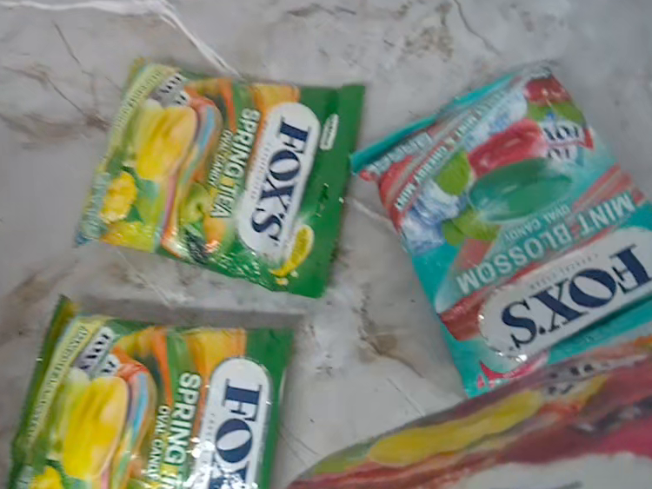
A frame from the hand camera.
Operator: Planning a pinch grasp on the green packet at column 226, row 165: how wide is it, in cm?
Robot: About 15.0 cm.
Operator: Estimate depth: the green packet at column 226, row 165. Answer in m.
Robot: About 0.354 m.
